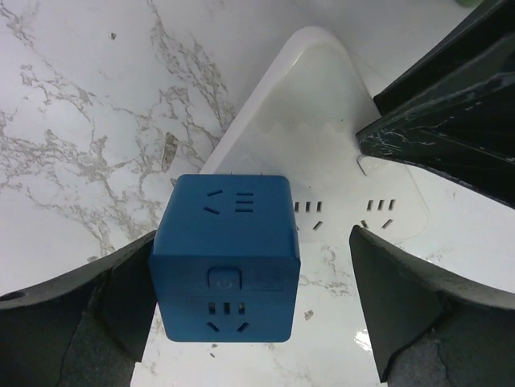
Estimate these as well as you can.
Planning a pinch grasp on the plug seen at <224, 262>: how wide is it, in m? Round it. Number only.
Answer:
0.06
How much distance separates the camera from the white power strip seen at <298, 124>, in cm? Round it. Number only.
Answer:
15
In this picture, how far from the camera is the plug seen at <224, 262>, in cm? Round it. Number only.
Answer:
12
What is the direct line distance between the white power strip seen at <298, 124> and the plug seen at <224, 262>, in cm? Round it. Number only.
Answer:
7
